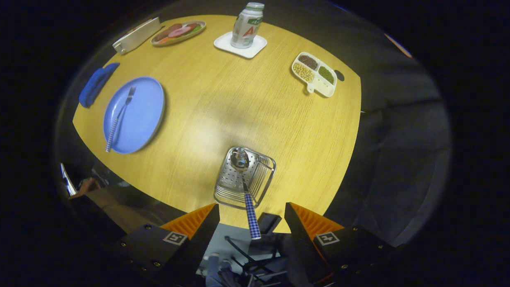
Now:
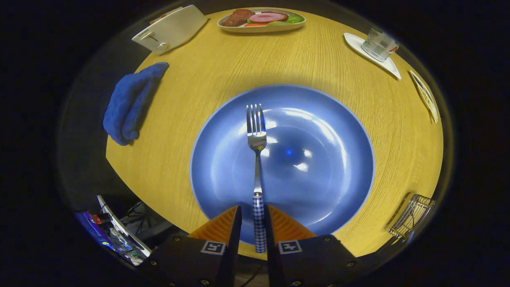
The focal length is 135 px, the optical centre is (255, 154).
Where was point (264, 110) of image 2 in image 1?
[135, 91]
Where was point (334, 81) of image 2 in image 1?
[173, 72]
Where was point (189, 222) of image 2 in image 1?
[103, 151]
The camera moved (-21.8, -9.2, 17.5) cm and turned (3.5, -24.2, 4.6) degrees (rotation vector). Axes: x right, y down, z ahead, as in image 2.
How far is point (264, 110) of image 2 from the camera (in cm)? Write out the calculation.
Match in image 1: (135, 91)
Lens distortion: too large to triangulate
Depth by eye ≈ 14.1 cm
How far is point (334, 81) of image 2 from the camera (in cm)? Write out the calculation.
Match in image 1: (173, 72)
Lens distortion: too large to triangulate
Depth by eye ≈ 13.9 cm
